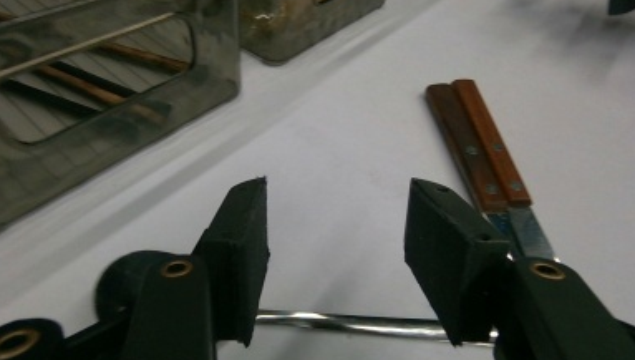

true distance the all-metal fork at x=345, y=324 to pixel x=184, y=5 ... 0.15 m
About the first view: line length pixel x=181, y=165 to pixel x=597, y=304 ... 0.17 m
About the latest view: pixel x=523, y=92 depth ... 0.26 m
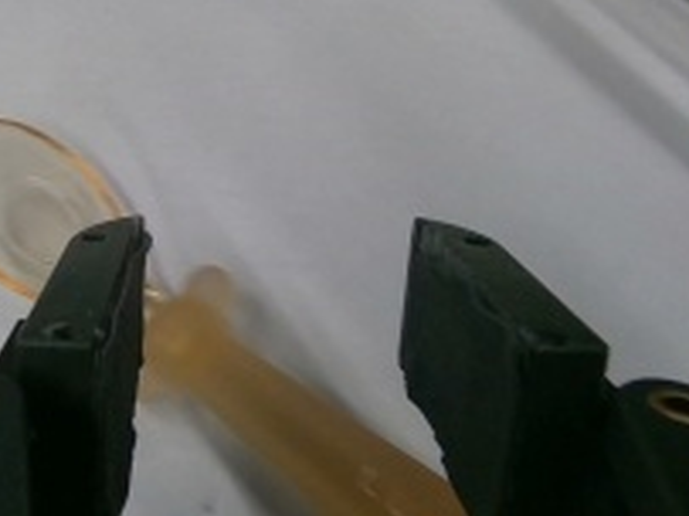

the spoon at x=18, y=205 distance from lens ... 0.14 m
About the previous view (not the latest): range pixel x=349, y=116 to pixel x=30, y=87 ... 0.18 m
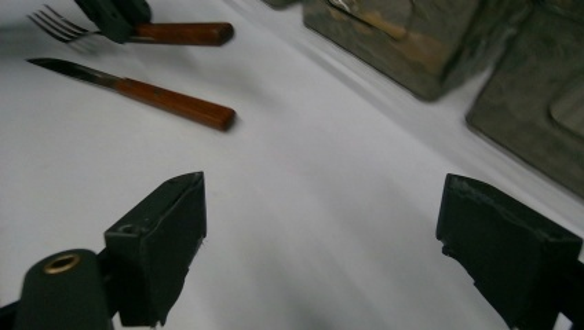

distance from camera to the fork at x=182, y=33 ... 0.18 m
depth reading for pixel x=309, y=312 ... 0.13 m
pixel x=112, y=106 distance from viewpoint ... 0.22 m
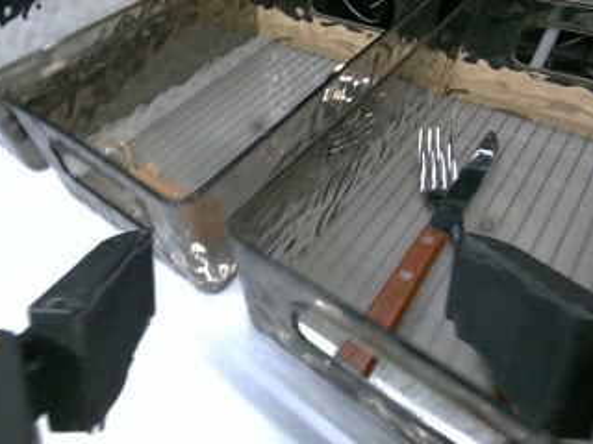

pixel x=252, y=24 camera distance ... 0.36 m
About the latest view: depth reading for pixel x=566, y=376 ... 0.07 m
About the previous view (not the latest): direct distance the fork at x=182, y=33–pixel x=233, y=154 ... 0.08 m
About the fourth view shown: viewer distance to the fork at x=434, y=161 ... 0.28 m
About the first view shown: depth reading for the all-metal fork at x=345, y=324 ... 0.14 m
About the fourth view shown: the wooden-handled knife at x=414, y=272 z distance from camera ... 0.21 m
